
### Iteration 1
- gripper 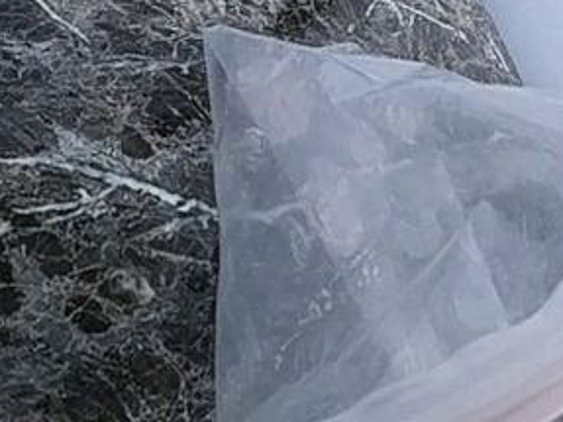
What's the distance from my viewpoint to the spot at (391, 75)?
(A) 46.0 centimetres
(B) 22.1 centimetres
(A) 46.0 centimetres
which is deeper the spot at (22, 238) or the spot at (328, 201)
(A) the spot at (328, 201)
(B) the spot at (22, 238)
(A) the spot at (328, 201)
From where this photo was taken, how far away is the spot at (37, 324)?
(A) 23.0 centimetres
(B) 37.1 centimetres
(A) 23.0 centimetres

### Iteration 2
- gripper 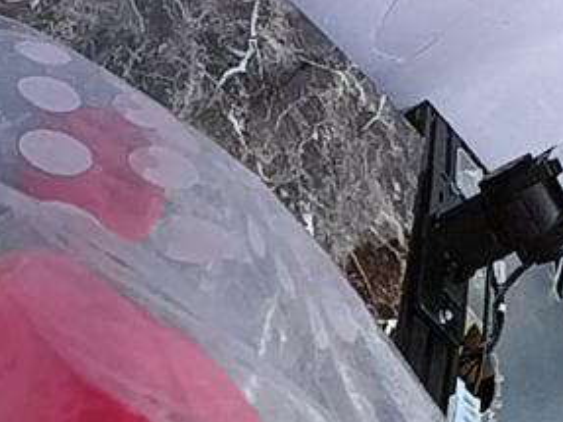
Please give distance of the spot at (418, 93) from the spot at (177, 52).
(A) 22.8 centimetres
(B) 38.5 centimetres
(B) 38.5 centimetres
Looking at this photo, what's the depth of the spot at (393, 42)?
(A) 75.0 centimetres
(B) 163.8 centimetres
(A) 75.0 centimetres

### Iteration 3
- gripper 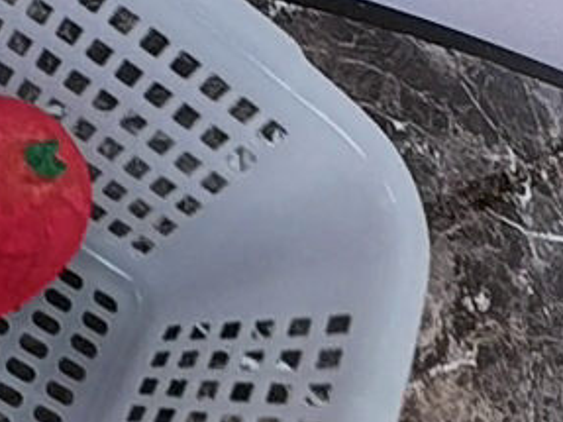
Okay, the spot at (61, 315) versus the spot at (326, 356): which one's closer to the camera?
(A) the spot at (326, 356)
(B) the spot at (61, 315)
(A) the spot at (326, 356)

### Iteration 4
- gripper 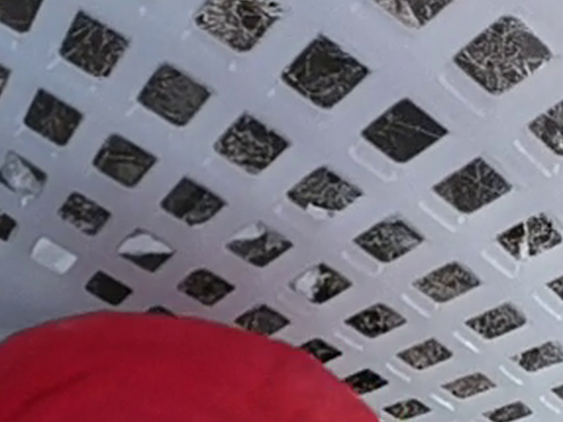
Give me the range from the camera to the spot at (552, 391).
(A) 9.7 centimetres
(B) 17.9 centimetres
(A) 9.7 centimetres
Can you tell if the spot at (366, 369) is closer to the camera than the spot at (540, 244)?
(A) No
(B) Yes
(A) No
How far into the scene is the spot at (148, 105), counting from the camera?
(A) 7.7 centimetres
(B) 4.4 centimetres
(A) 7.7 centimetres
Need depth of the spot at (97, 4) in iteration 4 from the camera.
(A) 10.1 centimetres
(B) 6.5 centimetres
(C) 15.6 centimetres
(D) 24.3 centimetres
(B) 6.5 centimetres
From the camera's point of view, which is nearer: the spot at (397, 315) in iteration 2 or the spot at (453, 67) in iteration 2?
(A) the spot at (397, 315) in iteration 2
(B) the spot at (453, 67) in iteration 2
(A) the spot at (397, 315) in iteration 2
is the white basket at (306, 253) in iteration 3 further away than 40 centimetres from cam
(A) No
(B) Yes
(A) No
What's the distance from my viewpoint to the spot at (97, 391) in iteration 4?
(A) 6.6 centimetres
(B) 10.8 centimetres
(A) 6.6 centimetres
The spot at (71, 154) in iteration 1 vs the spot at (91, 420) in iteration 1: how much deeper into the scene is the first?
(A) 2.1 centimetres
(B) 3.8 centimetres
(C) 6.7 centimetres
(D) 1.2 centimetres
(B) 3.8 centimetres
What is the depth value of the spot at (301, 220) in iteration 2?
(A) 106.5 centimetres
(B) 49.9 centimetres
(B) 49.9 centimetres
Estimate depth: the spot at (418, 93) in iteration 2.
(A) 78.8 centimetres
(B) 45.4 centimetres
(A) 78.8 centimetres
